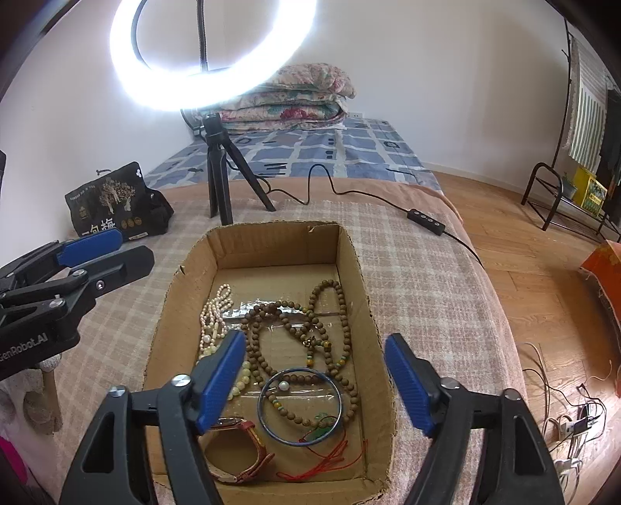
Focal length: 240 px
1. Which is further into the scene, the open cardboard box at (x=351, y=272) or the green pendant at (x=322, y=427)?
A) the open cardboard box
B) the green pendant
A
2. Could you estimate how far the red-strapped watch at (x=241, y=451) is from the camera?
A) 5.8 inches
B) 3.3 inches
A
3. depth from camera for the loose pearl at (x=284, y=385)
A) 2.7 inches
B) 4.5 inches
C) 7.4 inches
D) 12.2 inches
C
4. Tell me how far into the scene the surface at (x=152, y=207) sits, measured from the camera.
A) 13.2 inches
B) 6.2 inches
A
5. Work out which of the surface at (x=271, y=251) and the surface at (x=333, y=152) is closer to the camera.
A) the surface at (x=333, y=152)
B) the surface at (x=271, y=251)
B
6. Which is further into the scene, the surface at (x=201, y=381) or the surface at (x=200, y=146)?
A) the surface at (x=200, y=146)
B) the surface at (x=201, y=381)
A
